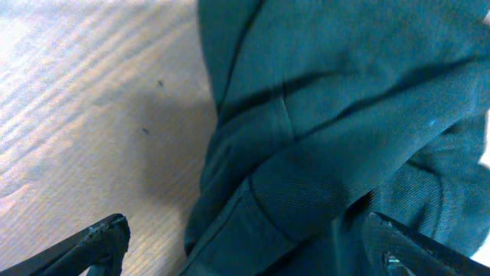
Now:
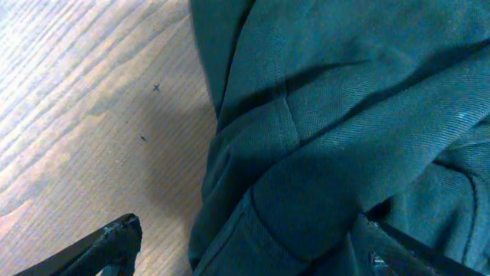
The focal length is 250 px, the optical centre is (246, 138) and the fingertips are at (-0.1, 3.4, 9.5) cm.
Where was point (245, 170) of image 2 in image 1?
[243, 162]
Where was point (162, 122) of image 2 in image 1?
[165, 115]
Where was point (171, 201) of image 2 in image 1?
[169, 190]
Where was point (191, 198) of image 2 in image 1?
[188, 189]
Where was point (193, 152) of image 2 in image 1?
[193, 146]
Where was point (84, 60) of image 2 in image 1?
[92, 53]
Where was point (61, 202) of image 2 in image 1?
[60, 187]
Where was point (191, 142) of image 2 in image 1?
[192, 136]
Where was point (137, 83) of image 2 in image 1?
[143, 77]
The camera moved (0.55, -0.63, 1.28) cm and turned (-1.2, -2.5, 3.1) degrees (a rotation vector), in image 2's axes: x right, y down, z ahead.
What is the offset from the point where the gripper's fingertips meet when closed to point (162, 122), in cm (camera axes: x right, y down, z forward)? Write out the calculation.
Same point in image 1: (165, 115)
Lens distortion: small
Corrected for the turn = (165, 115) rotated by (1.2, 2.5, -3.1) degrees = (175, 114)
Parallax in x = 175 - 162 = 13 px
Pixels from centre = 175 - 246 = -71 px
Depth = (focal length · move right - pixels from centre · move ahead) / parallax = (250 · 0.55 - (-71) · 1.28) / 13 = (137.5 - (-90.88)) / 13 = 228.38 / 13 = 17.6 cm
Right of the camera = (x - centre x) · depth / focal length = (162 - 246) · 17.6 / 250 = -5.9 cm
Down from the camera = (y - centre y) · depth / focal length = (122 - 138) · 17.6 / 250 = -1.1 cm
From the fingertips = (right, down, depth) - fingertips = (-5.9, -1.1, 17.6) - (-0.1, 3.4, 9.5) = (-5.8, -4.5, 8.1) cm
Between the fingers? no
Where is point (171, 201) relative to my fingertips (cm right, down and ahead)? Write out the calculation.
Same point in image 1: (169, 190)
Lens distortion: small
Corrected for the turn = (169, 190) rotated by (1.2, 2.5, -3.1) degrees = (184, 188)
Parallax in x = 184 - 171 = 13 px
Pixels from centre = 184 - 246 = -62 px
Depth = (focal length · move right - pixels from centre · move ahead) / parallax = (250 · 0.55 - (-62) · 1.28) / 13 = (137.5 - (-79.36)) / 13 = 216.86 / 13 = 16.7 cm
Right of the camera = (x - centre x) · depth / focal length = (171 - 246) · 16.7 / 250 = -5.0 cm
Down from the camera = (y - centre y) · depth / focal length = (201 - 138) · 16.7 / 250 = 4.2 cm
From the fingertips = (right, down, depth) - fingertips = (-5.0, 4.2, 16.7) - (-0.1, 3.4, 9.5) = (-4.9, 0.8, 7.2) cm
Between the fingers? no
